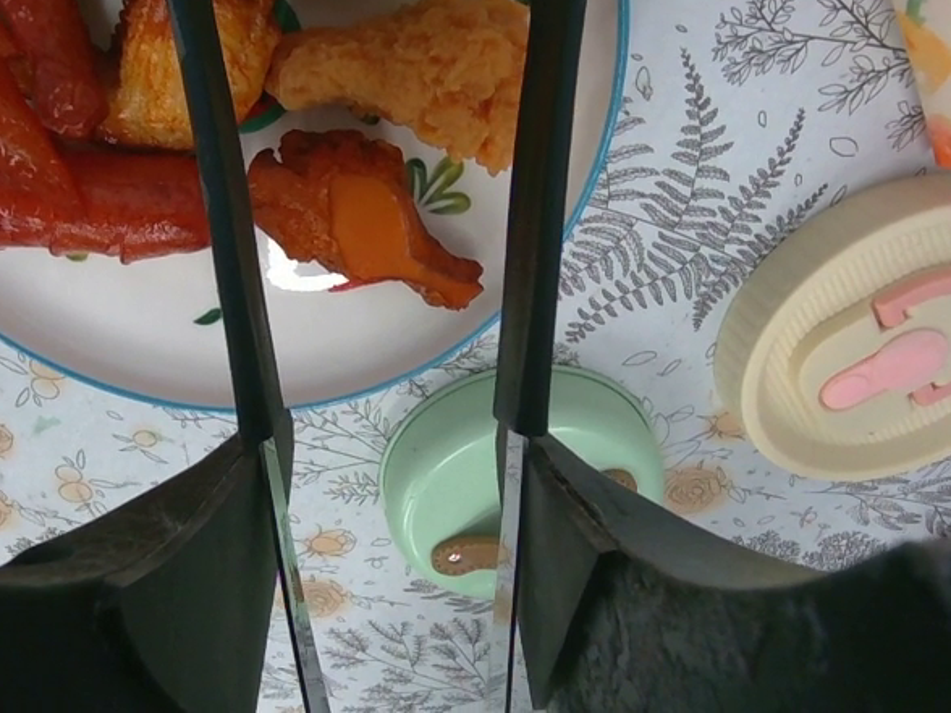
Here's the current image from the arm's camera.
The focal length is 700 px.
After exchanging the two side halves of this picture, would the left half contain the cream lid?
yes
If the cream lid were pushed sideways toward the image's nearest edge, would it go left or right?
right
